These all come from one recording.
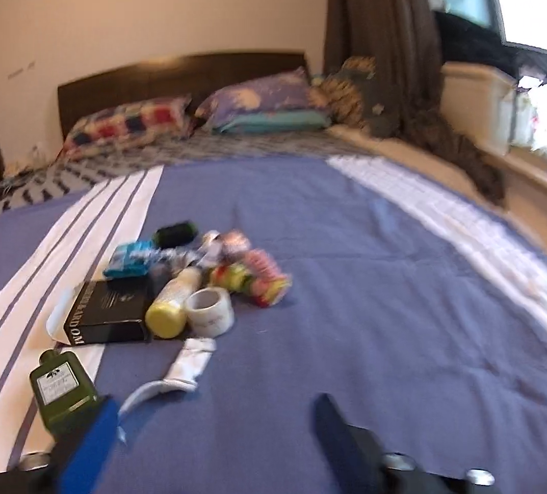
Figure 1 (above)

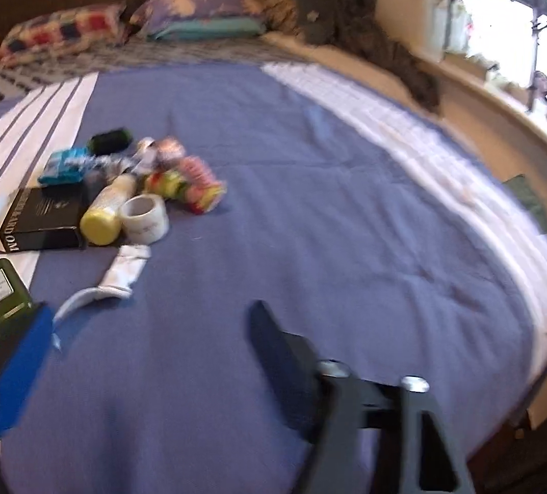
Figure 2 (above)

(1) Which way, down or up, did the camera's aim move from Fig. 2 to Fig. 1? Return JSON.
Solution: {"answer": "up"}
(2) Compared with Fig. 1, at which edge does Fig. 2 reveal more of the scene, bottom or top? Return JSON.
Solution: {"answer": "bottom"}
